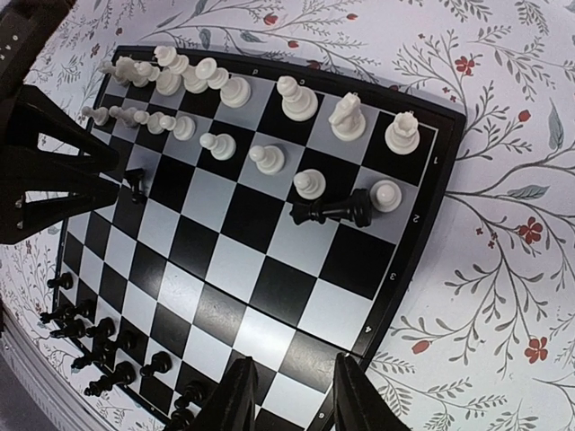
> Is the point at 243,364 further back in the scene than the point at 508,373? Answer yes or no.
no
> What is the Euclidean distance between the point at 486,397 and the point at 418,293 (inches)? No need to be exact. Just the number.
4
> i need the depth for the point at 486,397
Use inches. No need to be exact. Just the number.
6
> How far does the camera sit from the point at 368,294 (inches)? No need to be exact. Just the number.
6
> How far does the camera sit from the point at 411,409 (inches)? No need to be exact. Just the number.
6
